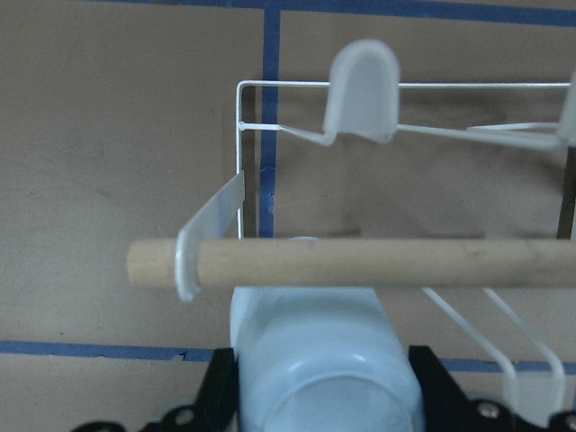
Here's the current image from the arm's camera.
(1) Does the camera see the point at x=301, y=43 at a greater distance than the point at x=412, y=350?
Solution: yes
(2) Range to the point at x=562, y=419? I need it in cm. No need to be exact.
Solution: 10 cm
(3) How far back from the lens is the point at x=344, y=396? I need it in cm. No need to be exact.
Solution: 12 cm
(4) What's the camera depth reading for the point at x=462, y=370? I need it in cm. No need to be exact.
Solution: 31 cm
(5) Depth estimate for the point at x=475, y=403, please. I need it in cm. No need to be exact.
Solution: 11 cm
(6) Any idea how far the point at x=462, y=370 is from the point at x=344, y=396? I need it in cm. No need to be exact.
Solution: 22 cm
